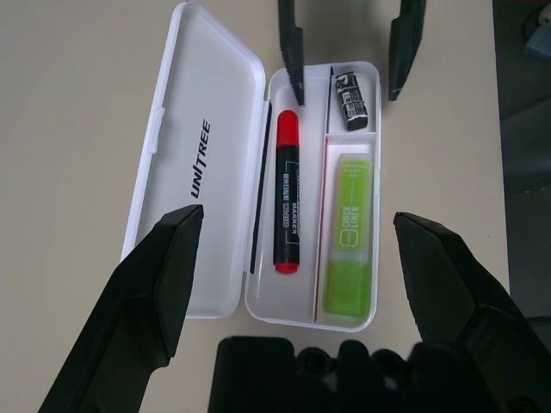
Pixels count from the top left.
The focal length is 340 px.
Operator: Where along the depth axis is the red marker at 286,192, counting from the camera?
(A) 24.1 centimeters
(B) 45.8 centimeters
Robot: A
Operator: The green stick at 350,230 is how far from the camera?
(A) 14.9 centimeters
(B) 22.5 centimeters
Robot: B
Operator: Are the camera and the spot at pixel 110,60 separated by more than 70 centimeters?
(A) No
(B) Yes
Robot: A
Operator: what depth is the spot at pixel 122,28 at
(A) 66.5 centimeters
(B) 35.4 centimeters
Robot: B
